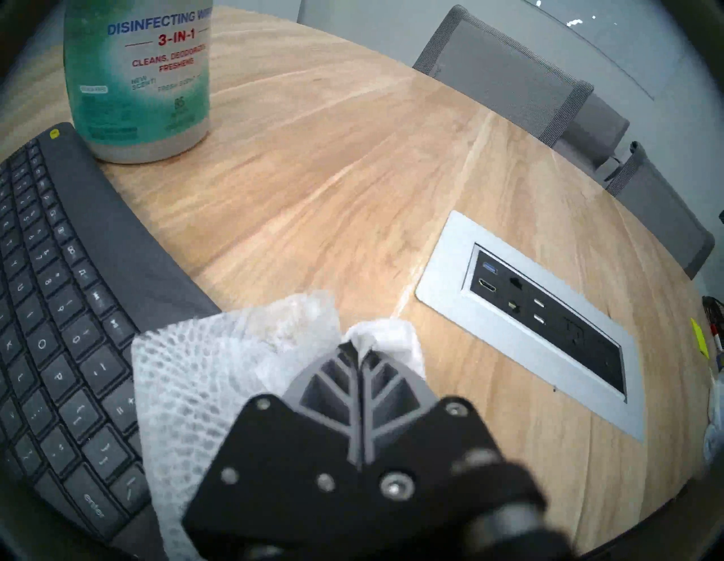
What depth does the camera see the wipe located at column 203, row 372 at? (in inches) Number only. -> 4.1
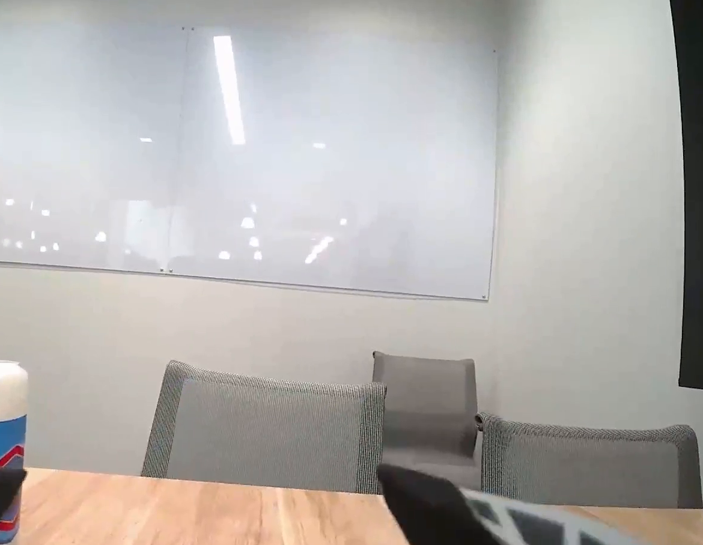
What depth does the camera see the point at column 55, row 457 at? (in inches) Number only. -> 96.3
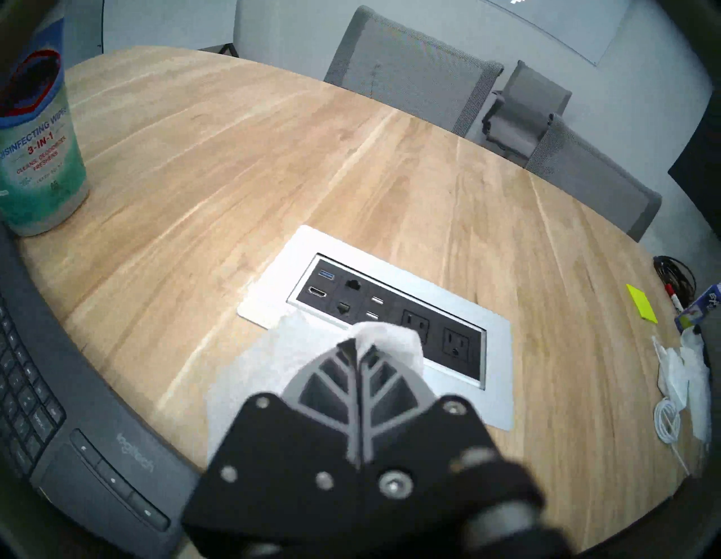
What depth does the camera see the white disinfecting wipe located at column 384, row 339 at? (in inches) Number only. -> 4.6
